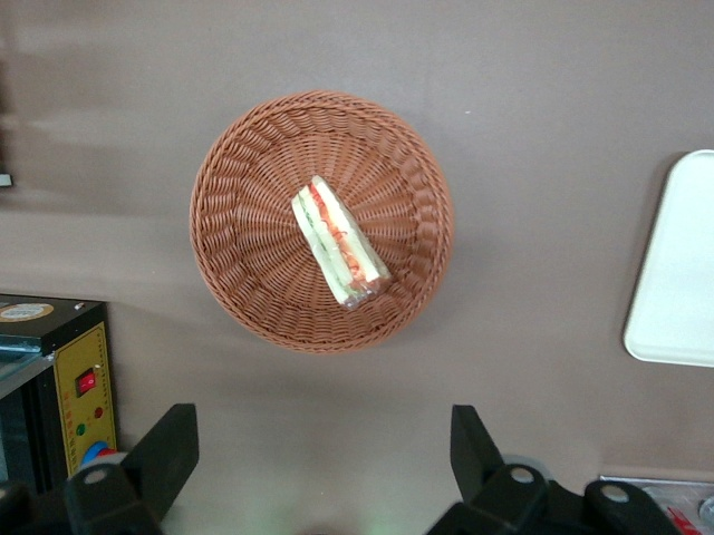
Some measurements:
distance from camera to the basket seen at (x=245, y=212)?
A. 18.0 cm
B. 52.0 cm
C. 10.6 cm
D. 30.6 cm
B

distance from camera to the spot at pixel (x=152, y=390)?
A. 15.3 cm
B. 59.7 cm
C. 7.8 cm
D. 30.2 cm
B

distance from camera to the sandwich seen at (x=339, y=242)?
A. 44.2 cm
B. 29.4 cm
A

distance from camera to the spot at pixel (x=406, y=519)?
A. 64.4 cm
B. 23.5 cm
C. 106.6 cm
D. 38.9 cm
A

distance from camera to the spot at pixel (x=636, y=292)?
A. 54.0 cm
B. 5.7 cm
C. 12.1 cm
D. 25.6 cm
A

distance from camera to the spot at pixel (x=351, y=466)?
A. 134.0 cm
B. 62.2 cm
B

